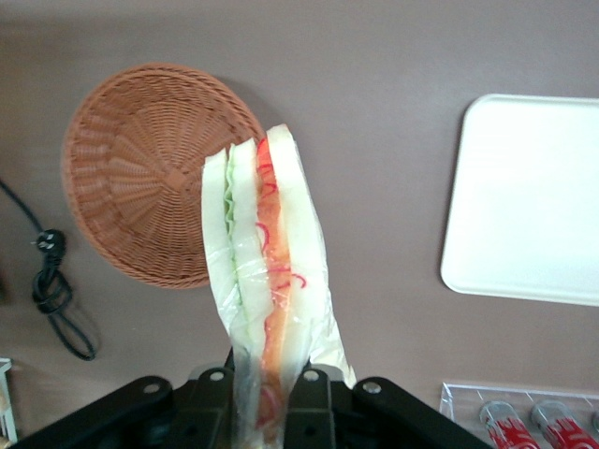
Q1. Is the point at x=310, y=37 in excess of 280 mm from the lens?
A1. Yes.

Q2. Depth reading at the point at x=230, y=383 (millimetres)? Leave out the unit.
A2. 112

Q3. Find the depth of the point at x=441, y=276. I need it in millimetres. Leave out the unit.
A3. 518

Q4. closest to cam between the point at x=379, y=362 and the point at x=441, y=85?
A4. point at x=441, y=85

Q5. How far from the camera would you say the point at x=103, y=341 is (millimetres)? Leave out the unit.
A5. 606

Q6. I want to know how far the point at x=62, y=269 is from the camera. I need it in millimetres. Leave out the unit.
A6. 583

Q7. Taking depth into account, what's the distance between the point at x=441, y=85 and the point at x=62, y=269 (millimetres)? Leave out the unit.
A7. 631

